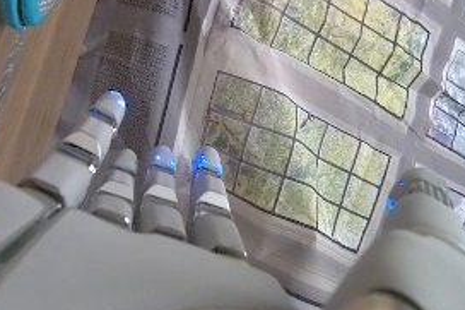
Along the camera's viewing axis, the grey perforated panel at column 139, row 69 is 581 mm out.
